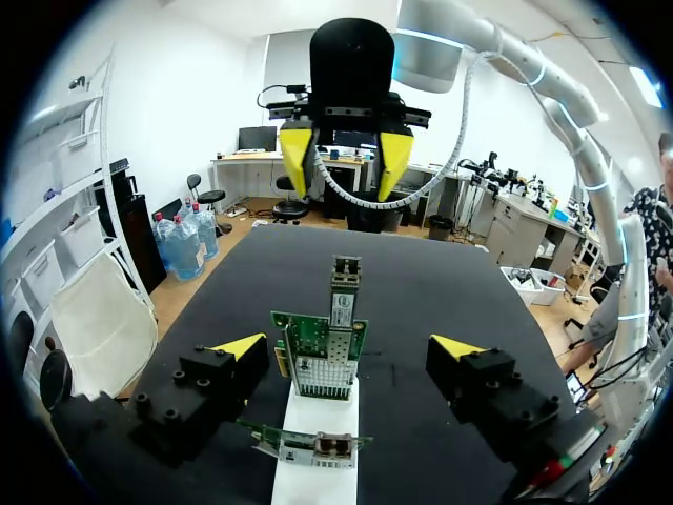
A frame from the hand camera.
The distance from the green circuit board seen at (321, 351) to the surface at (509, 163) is 3.34 m.
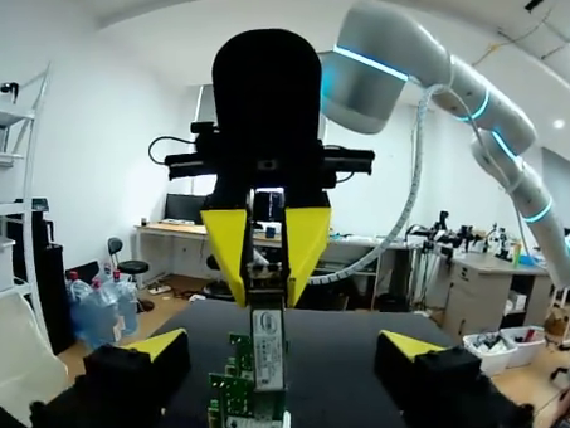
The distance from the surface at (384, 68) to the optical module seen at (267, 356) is 0.32 m.
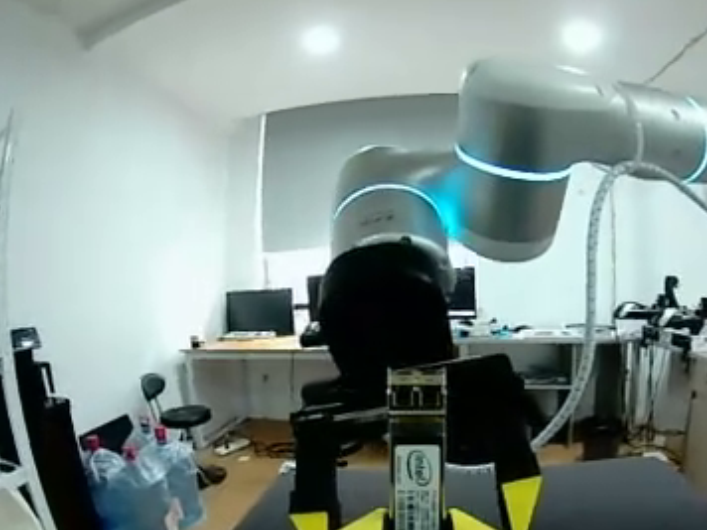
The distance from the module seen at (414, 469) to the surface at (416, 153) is 0.33 m.
